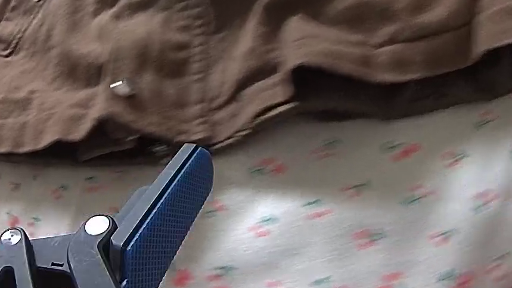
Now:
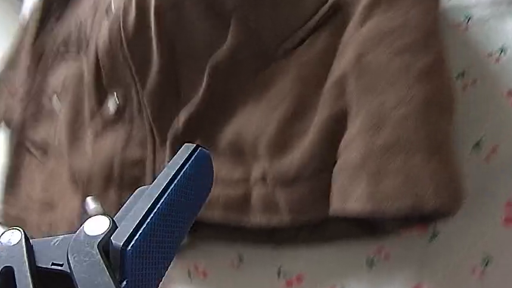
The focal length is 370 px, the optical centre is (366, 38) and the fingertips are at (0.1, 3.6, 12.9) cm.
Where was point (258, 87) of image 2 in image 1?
out of view
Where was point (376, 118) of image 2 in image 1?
out of view
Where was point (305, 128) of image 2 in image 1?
out of view
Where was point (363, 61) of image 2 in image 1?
out of view
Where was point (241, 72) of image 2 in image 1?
out of view
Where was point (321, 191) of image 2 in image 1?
[460, 42]
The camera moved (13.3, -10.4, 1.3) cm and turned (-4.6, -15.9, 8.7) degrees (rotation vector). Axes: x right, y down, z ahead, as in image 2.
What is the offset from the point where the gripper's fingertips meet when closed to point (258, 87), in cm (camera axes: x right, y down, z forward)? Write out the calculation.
In image 1: out of view, so can't triangulate
Depth by eye ~ 21.5 cm
Right of the camera ~ -6.5 cm
Down from the camera ~ 3.0 cm
Offset = (right, down, depth) - fingertips = (-6.5, 3.0, 21.5) - (0.1, 3.6, 12.9) = (-6.6, -0.6, 8.6) cm
If I closed now, would that point be between the fingertips? no
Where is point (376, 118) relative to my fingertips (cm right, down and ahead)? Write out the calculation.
In image 1: out of view, so can't triangulate
Depth by eye ~ 15.6 cm
Right of the camera = (x - centre x) * depth / focal length = (376 - 366) * 15.6 / 370 = 0.4 cm
Down from the camera = (y - centre y) * depth / focal length = (118 - 38) * 15.6 / 370 = 3.4 cm
Offset = (right, down, depth) - fingertips = (0.4, 3.4, 15.6) - (0.1, 3.6, 12.9) = (0.3, -0.2, 2.7) cm
If I closed now, would that point be between the fingertips? no
